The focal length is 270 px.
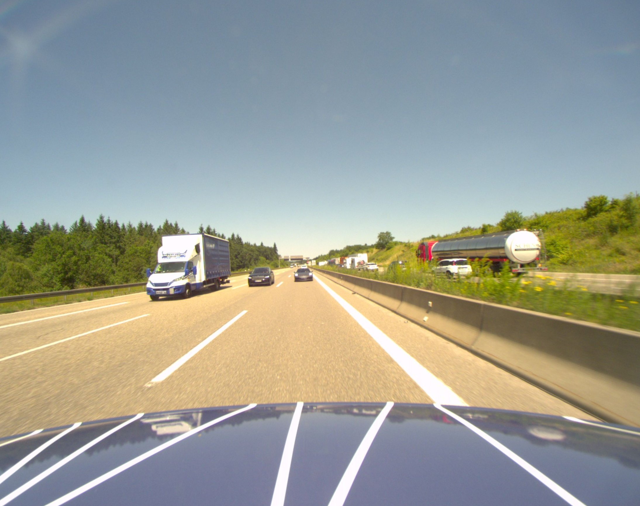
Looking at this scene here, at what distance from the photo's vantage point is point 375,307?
9955mm

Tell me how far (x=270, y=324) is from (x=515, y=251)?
1889cm

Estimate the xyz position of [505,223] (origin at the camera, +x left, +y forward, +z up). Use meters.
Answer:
(-28.80, 44.53, 4.46)

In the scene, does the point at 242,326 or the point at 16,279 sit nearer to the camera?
the point at 242,326

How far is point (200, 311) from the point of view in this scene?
33.6 ft

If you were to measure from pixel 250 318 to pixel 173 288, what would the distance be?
739 cm

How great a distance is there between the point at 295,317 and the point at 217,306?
492cm

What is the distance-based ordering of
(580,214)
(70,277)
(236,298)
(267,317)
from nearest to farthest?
(267,317)
(236,298)
(580,214)
(70,277)

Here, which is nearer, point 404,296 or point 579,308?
point 579,308

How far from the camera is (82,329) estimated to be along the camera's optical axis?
744cm

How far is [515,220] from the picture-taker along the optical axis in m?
43.5

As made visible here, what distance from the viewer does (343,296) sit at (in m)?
14.0

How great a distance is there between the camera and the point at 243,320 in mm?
8133

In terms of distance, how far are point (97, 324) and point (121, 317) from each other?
1355 millimetres

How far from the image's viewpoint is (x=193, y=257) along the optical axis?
15.1m

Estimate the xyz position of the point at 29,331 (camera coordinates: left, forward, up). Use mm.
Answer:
(8979, 7413, -2410)

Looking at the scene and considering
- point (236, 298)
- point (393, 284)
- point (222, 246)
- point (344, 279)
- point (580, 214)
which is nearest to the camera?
point (393, 284)

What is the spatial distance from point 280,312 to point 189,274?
774 centimetres

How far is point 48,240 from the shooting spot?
56936 mm

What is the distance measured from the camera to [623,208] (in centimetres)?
2706

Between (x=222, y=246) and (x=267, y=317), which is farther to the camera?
(x=222, y=246)

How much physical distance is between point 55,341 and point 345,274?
55.1ft

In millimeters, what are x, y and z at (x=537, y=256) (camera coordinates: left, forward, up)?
(-14513, 19111, -300)
